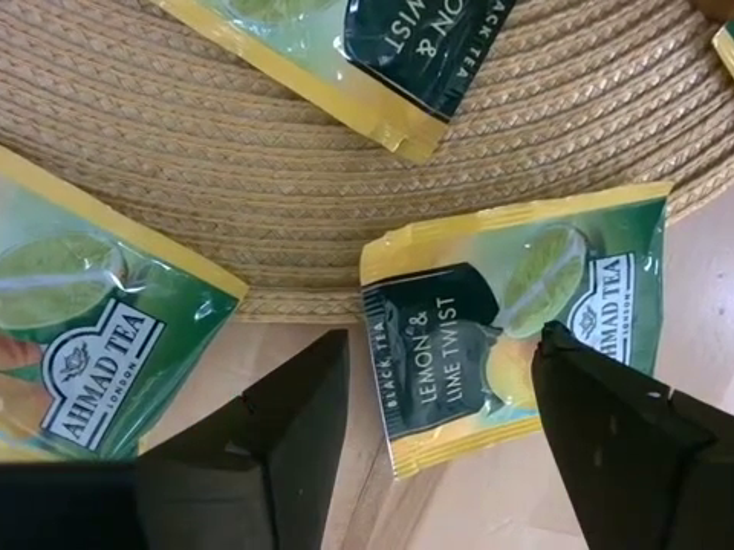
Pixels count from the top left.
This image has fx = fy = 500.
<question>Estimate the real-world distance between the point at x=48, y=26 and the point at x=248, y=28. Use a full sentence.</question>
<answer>The estimated distance from the point at x=248, y=28 to the point at x=48, y=26 is 3.7 centimeters.</answer>
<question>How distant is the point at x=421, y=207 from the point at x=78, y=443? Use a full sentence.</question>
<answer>The actual distance between the point at x=78, y=443 and the point at x=421, y=207 is close to 9.1 centimeters.</answer>
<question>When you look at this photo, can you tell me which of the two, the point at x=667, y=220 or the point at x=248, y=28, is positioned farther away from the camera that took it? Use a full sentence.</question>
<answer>From the camera's viewpoint, the farther of the point at x=667, y=220 and the point at x=248, y=28 is the point at x=667, y=220.</answer>
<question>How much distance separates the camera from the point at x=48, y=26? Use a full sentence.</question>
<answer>Seen from the camera, the point at x=48, y=26 lies at a depth of 9.9 centimeters.</answer>
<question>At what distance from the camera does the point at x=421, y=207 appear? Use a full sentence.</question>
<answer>From the look of it, the point at x=421, y=207 is 11.6 centimeters from the camera.</answer>
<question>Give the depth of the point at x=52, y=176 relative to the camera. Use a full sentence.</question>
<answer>The estimated depth of the point at x=52, y=176 from the camera is 10.0 centimeters.</answer>
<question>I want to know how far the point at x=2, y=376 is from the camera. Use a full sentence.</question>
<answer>The distance between the camera and the point at x=2, y=376 comes out to 10.6 centimeters.</answer>
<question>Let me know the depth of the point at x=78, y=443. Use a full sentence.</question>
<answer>The point at x=78, y=443 has a depth from the camera of 11.1 centimeters.</answer>
